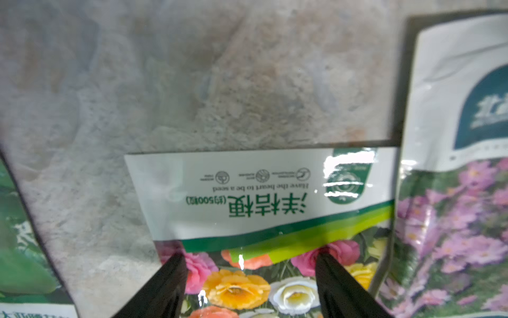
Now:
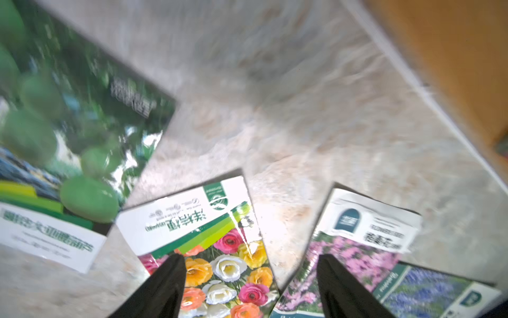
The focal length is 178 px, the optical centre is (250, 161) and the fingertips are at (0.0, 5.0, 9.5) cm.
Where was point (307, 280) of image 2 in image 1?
[417, 276]
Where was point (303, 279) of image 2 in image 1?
[408, 278]
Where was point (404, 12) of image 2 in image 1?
out of view
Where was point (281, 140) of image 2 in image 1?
out of view
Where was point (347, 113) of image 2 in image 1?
out of view
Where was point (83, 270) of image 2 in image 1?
out of view
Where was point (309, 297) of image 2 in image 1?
[433, 297]
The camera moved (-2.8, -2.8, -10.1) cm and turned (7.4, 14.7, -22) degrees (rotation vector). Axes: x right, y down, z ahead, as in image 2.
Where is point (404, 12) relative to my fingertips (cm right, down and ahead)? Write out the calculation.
Match in image 1: out of view, so can't triangulate
Estimated depth ≈ 11.8 cm
Right of the camera ≈ 10.2 cm
Down from the camera ≈ -9.3 cm
From the fingertips = (right, down, depth) − fingertips = (10.2, -9.3, 11.8) − (0.0, 5.0, 9.5) = (10.2, -14.3, 2.3) cm
Is that point where the fingertips would close? no
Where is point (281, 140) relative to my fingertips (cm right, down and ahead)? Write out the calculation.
Match in image 1: out of view, so can't triangulate
Estimated depth ≈ 14.6 cm
Right of the camera = (x − centre x) × depth / focal length = (281 − 250) × 14.6 / 178 = 2.5 cm
Down from the camera = (y − centre y) × depth / focal length = (140 − 161) × 14.6 / 178 = -1.7 cm
From the fingertips = (right, down, depth) − fingertips = (2.5, -1.7, 14.6) − (0.0, 5.0, 9.5) = (2.5, -6.7, 5.1) cm
Is that point where the fingertips would close? no
